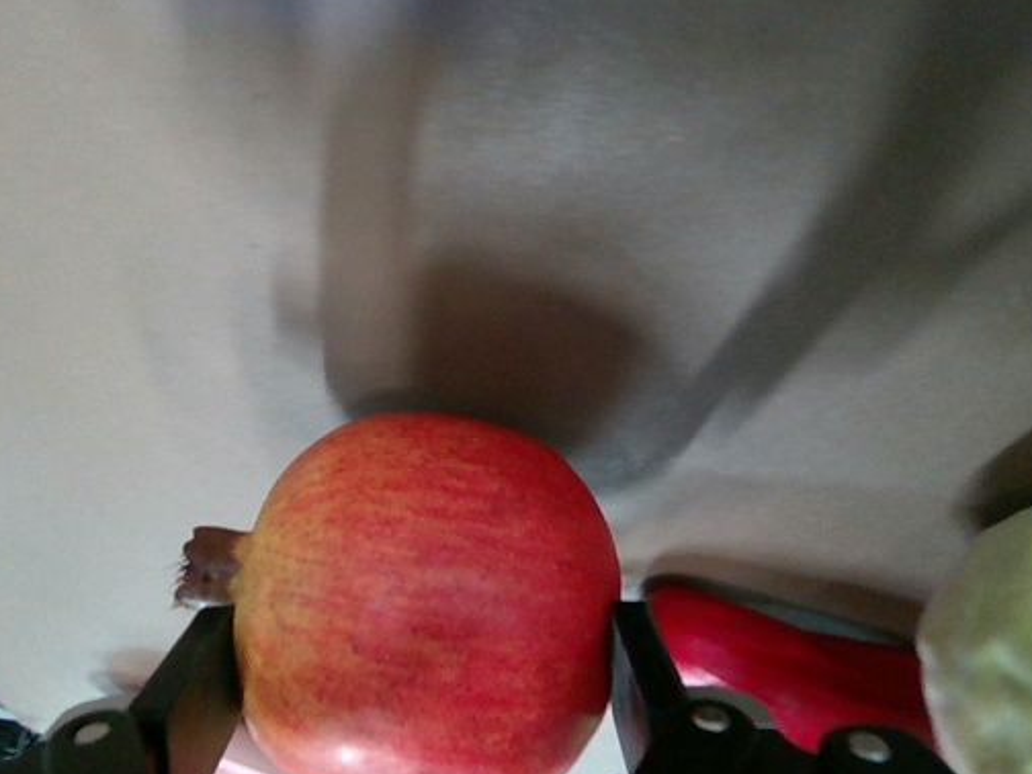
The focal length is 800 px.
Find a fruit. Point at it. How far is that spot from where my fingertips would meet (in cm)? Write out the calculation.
Where the fingertips would meet: at (425, 631), depth ≈ 16.4 cm
Fruit: at (424, 586), depth ≈ 12.9 cm
Ahead = object depth − fingertip depth = 12.9 − 16.4 = -3.5 cm
Right of the fingertips ≈ 0.2 cm
Down from the fingertips ≈ -2.0 cm
Distance = √(ahead² + right² + down²) = √((-3.5)² + 0.2² + (-2.0)²) = 4.0 cm
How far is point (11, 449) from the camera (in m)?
0.255
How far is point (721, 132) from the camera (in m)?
0.108
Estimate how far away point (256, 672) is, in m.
0.136
